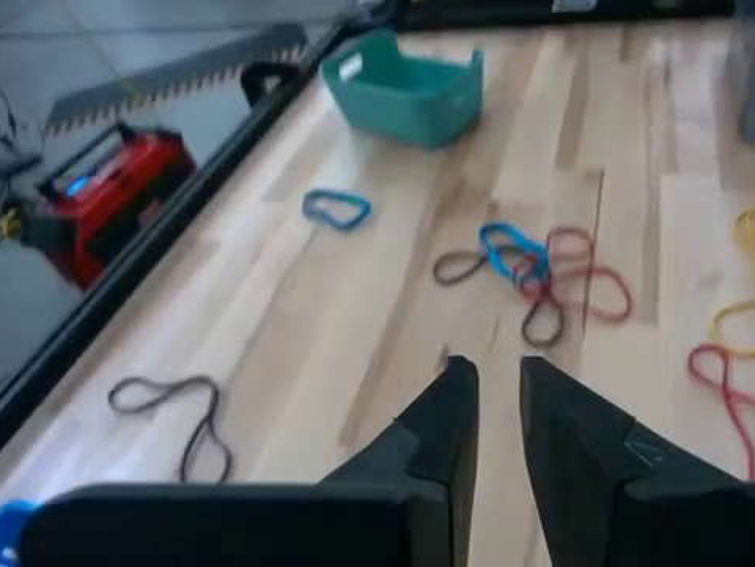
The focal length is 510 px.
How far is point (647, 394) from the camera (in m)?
0.29
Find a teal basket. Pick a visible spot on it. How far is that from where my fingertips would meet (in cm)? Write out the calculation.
Where the fingertips would meet: at (499, 377), depth: about 11.0 cm
Teal basket: at (408, 96), depth: about 43.5 cm
Ahead = object depth - fingertip depth = 43.5 - 11.0 = 32.5 cm
Right of the fingertips: about -4.8 cm
Down from the fingertips: about -18.3 cm
Distance = sqrt(ahead^2 + right^2 + down^2) = sqrt(32.5^2 + (-4.8)^2 + (-18.3)^2) = 37.6 cm
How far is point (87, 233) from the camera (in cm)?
140.2
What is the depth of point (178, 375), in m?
0.35
